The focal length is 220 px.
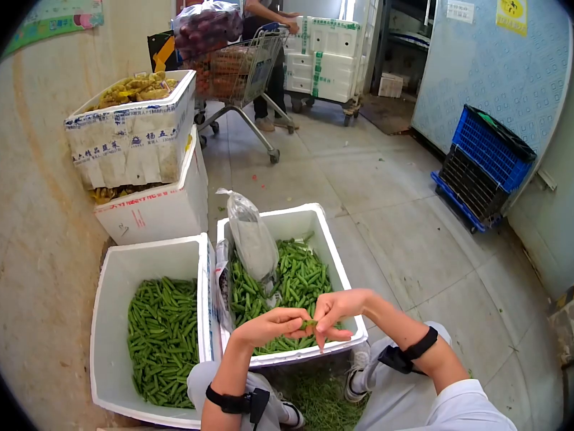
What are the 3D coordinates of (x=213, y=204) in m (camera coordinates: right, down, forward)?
(-0.420, -0.060, 1.209)

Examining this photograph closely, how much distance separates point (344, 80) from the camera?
1.57 metres

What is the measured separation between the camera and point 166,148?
59.8 cm

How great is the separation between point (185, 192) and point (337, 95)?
5.103ft

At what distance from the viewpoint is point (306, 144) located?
166.3cm

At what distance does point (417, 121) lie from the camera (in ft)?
5.64

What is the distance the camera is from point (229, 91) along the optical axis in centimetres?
122.5

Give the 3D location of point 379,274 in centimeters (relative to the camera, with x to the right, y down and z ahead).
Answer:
(42.5, 27.4, 92.4)

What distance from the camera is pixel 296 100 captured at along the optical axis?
6.507ft

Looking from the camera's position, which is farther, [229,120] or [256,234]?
[229,120]

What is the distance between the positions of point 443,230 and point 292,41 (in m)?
1.97

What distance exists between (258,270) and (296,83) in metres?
1.76

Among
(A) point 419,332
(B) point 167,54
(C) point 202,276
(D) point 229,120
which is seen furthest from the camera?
(D) point 229,120

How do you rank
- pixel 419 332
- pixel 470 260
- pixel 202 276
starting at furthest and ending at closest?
pixel 470 260 > pixel 202 276 > pixel 419 332

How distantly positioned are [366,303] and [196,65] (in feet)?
5.25

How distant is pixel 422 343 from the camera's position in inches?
10.50

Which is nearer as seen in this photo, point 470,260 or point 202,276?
point 202,276

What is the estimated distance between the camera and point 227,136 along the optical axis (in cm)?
181.1

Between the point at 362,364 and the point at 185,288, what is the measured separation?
0.73 m

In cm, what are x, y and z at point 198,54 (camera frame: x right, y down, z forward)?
(-59.7, -105.0, 107.4)

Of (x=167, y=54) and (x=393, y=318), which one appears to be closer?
(x=393, y=318)

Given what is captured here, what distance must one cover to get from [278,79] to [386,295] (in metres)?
1.66

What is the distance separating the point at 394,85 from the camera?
2460 mm
